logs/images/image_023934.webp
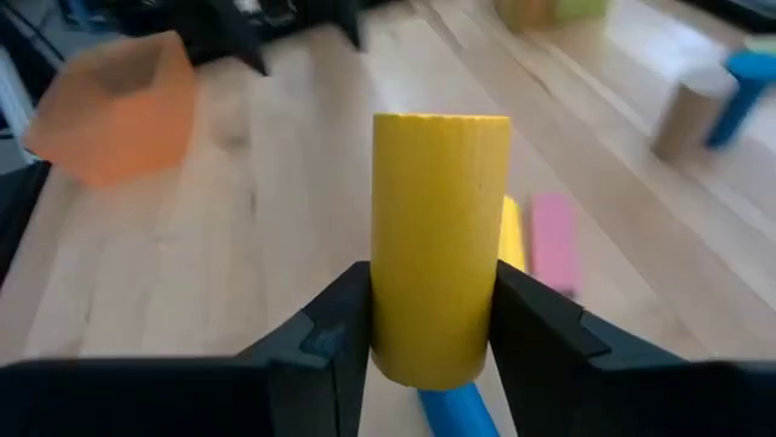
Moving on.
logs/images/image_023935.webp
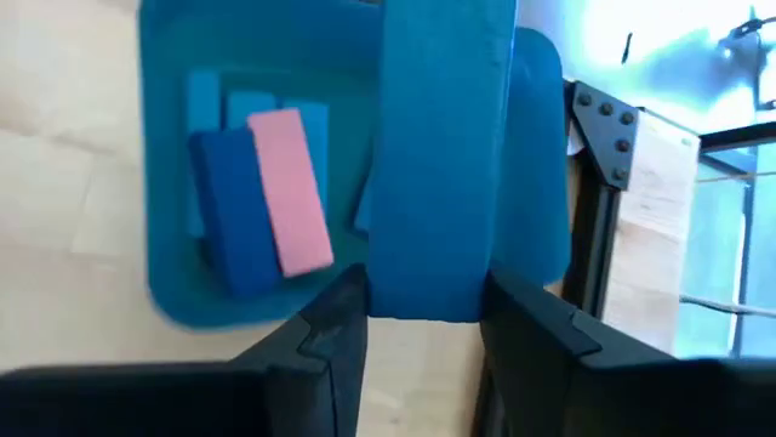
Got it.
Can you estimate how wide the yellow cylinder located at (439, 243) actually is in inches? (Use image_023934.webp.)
approx. 1.1 inches
